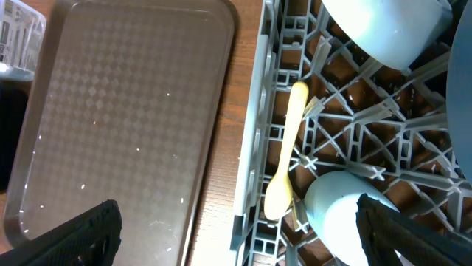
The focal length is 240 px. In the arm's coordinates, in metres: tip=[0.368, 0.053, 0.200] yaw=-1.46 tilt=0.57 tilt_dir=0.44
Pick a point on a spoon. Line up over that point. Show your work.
Spoon: at (277, 200)
Going straight down, the gripper lands at: (267, 178)
Gap right in the image: about 0.012 m
Gap up in the image: about -0.022 m
Image right, in the arm's axes = (cos(yaw), sin(yaw)) = (cos(-1.46), sin(-1.46)) = (0.111, -0.994)
Image up, in the arm's axes = (-sin(yaw), cos(yaw)) = (0.994, 0.111)
Move = gap right * image right + gap up * image up = 0.012 * (0.111, -0.994) + (-0.022) * (0.994, 0.111) = (-0.021, -0.014) m
Goal = tip + move = (0.368, 0.053) + (-0.021, -0.014) = (0.347, 0.039) m
Distance to move = sqrt((-0.021)^2 + (-0.014)^2) = 0.025 m
Lined up to begin with (within 0.02 m)? 0.025 >= 0.02, so no
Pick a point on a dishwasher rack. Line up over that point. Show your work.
Dishwasher rack: at (292, 33)
Going straight down, the gripper lands at: (267, 178)
Gap right in the image: about 0.031 m
Gap up in the image: about 0.175 m
Image right, in the arm's axes = (cos(yaw), sin(yaw)) = (cos(-1.46), sin(-1.46)) = (0.111, -0.994)
Image up, in the arm's axes = (-sin(yaw), cos(yaw)) = (0.994, 0.111)
Move = gap right * image right + gap up * image up = 0.031 * (0.111, -0.994) + 0.175 * (0.994, 0.111) = (0.177, -0.011) m
Goal = tip + move = (0.368, 0.053) + (0.177, -0.011) = (0.545, 0.042) m
Distance to move = sqrt(0.177^2 + (-0.011)^2) = 0.177 m
Lined up to begin with (within 0.02 m)? 0.177 >= 0.02, so no
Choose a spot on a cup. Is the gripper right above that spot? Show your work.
Cup: at (392, 26)
Going straight down, the gripper lands at: (267, 178)
Gap right in the image: about 0.103 m
Gap up in the image: about 0.125 m
Image right, in the arm's axes = (cos(yaw), sin(yaw)) = (cos(-1.46), sin(-1.46)) = (0.111, -0.994)
Image up, in the arm's axes = (-sin(yaw), cos(yaw)) = (0.994, 0.111)
Move = gap right * image right + gap up * image up = 0.103 * (0.111, -0.994) + 0.125 * (0.994, 0.111) = (0.136, -0.089) m
Goal = tip + move = (0.368, 0.053) + (0.136, -0.089) = (0.504, -0.036) m
Distance to move = sqrt(0.136^2 + (-0.089)^2) = 0.163 m
Lined up (within 0.02 m)? 0.163 >= 0.02, so no
